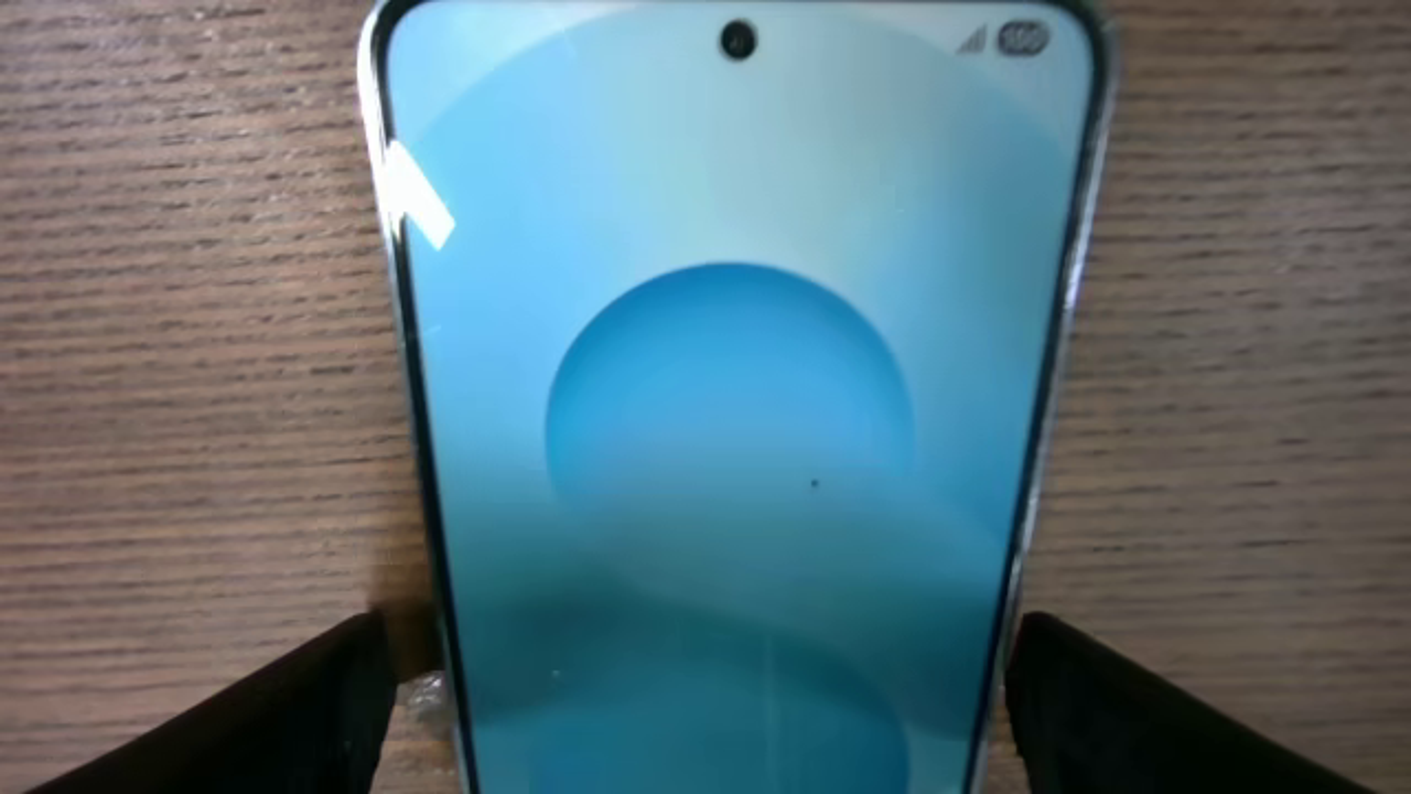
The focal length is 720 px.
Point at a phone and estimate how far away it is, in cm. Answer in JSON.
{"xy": [737, 201], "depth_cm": 6.8}
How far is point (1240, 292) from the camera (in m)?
0.083
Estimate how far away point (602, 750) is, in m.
0.090
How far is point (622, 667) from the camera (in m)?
0.085
